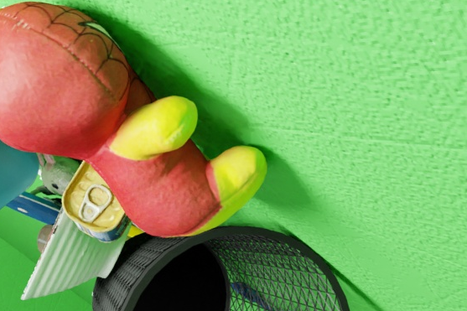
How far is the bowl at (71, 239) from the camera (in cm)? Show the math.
Edge pixels: (91, 165), (22, 299)
True size: about 15.1 cm
Size in pixels = sqrt((91 - 22)^2 + (299 - 165)^2) = 151 px
Focal length: about 770 px
Distance from the camera = focal length * true size / size in pixels = 770 * 15.1 / 151 = 77.0 cm
